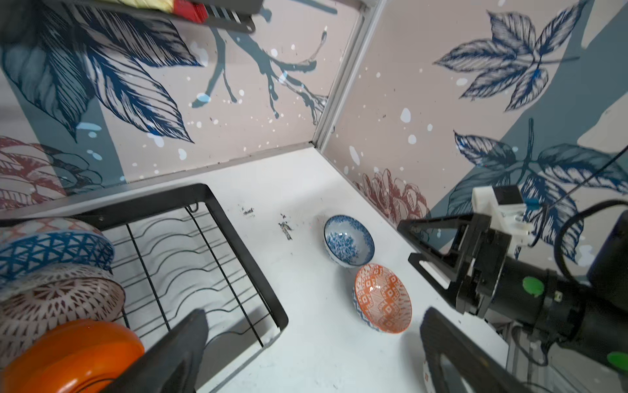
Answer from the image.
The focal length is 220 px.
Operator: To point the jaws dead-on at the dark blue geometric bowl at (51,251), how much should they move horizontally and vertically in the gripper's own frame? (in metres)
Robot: left 0.286, down 0.076
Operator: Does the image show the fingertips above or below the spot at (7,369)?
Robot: above
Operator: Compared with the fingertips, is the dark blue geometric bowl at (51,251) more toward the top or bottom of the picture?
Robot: top
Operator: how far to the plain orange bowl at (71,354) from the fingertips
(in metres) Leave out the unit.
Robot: 0.244
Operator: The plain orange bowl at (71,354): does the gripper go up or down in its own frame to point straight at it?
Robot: down
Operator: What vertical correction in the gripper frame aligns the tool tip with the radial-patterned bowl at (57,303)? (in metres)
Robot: down 0.145
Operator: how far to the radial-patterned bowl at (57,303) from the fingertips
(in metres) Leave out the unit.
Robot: 0.361
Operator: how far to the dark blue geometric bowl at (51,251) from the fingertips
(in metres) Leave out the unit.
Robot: 0.324
